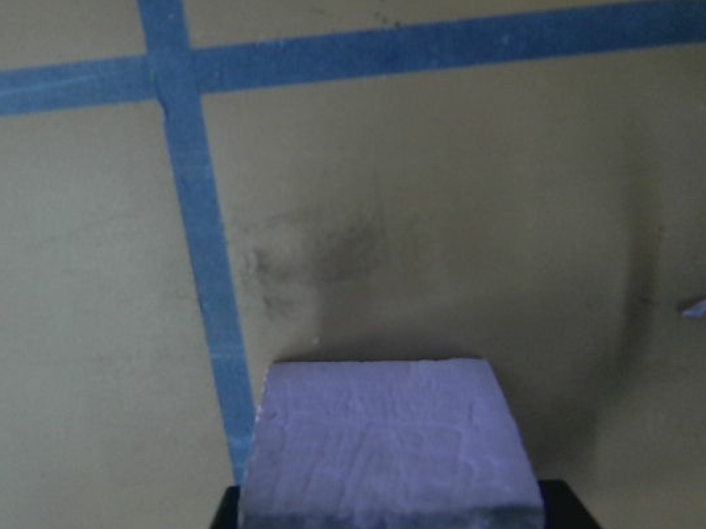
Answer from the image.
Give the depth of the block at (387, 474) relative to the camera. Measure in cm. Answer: 12.2
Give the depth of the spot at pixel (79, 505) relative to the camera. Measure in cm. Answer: 19.1
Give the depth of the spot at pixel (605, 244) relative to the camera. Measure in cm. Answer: 15.5
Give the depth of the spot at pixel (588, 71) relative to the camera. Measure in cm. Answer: 14.0
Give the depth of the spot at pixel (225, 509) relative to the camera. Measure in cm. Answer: 13.5
